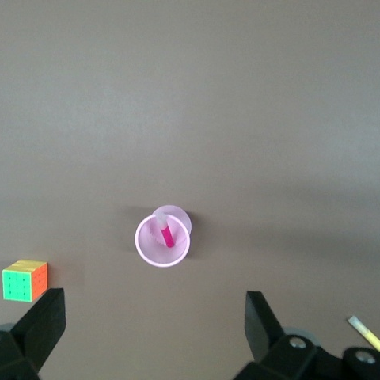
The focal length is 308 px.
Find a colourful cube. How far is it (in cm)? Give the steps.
Position in the image: (24, 280)
Endpoints: (25, 260), (25, 301)
Span in pixels = 301 − 260 = 41 px
Physical span ≈ 8.5 cm
Depth = focal length × physical span / span in pixels = 308 × 8.5 / 41 = 63.9 cm
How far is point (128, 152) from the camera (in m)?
0.587
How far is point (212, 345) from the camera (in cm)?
62.2
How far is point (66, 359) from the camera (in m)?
0.666
